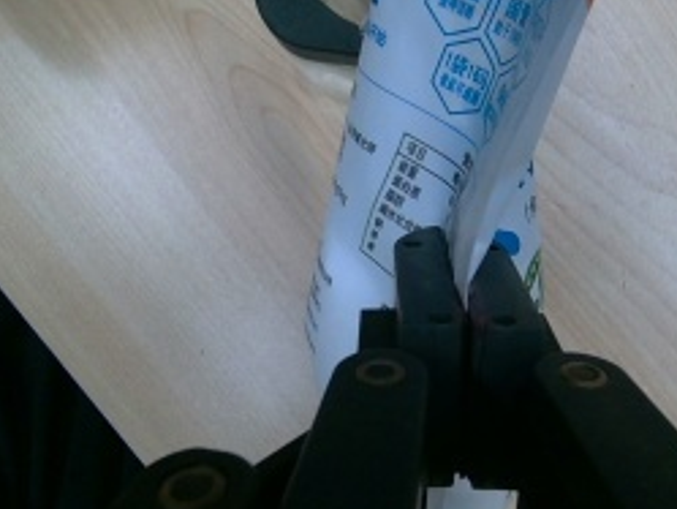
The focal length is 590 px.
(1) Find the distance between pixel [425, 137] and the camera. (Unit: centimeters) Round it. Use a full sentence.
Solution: Along the camera's viewing axis, pixel [425, 137] is 12 cm out.
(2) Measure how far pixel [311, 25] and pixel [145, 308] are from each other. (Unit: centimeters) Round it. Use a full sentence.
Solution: The distance separating pixel [311, 25] and pixel [145, 308] is roughly 15 cm.
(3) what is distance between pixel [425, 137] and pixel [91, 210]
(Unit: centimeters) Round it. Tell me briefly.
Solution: Straight-line distance, pixel [425, 137] to pixel [91, 210]: 19 cm.
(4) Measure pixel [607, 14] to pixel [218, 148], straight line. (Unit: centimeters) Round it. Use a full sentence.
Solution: The distance of pixel [607, 14] from pixel [218, 148] is about 17 cm.
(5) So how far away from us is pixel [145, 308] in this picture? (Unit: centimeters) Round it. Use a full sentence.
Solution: The camera is separated from pixel [145, 308] by 26 cm.
